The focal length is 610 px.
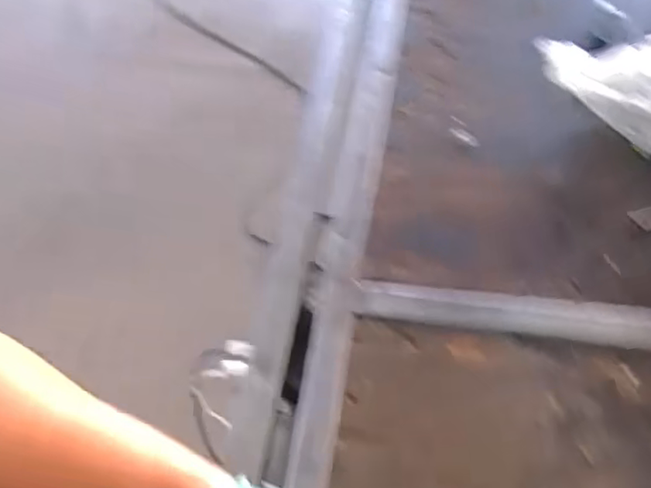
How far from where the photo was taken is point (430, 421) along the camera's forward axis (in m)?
0.608

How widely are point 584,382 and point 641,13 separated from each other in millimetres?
733

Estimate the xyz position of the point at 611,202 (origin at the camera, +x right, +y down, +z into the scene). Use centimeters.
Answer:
(35.0, -5.0, 70.8)

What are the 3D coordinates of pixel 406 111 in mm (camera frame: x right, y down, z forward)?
(108, -177, 798)

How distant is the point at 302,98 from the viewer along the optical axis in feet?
6.039

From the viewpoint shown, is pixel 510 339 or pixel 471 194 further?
pixel 471 194

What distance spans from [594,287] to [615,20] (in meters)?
0.514

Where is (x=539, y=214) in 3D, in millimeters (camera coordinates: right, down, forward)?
(270, -37, 744)

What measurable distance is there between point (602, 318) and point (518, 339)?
9.8 centimetres

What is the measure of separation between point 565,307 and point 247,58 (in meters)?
1.521

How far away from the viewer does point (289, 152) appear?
5.837 feet

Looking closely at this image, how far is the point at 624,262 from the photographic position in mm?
662

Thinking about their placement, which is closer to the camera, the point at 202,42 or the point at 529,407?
the point at 529,407

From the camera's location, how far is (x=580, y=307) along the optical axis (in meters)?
0.654

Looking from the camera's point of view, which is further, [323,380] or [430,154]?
[430,154]

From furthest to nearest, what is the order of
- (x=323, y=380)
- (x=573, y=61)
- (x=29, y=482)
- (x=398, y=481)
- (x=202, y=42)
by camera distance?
(x=202, y=42)
(x=573, y=61)
(x=323, y=380)
(x=398, y=481)
(x=29, y=482)

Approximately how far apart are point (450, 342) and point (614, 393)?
0.576ft

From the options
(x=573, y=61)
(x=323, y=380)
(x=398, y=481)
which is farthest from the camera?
(x=573, y=61)

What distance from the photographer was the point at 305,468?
591 millimetres

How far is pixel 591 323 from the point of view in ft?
2.112

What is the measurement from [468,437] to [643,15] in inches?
32.82

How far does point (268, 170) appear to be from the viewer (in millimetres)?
1871

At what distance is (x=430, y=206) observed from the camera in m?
0.775
